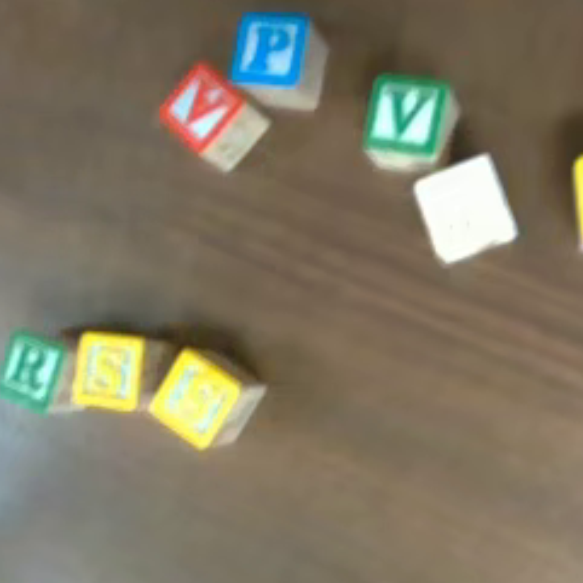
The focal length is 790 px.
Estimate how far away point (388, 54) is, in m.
0.349
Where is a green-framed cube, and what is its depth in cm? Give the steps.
Position in the image: (414, 110)
Opposite edges: (369, 118), (453, 130)
Size in pixels = √((453 - 369)² + (130 - 118)²) = 85 px
Real size ≈ 3.4 cm
Depth = focal length × real size / size in pixels = 790 × 3.4 / 85 = 31.6 cm
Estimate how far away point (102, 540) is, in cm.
36.1
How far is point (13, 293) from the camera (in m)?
0.386
